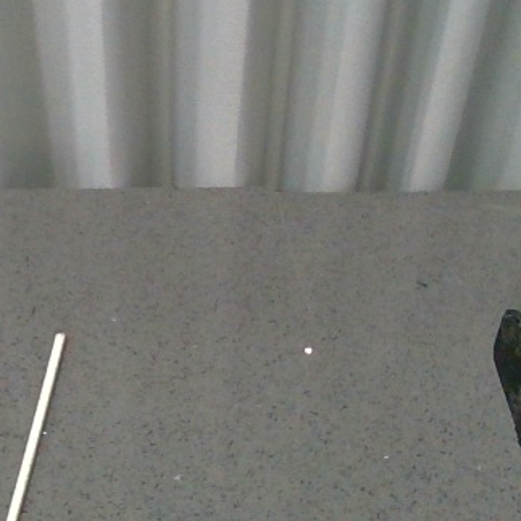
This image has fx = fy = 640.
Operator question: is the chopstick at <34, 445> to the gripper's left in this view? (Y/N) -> Y
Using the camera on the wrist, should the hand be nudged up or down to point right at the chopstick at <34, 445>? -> down
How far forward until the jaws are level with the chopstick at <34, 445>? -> 7.7 inches
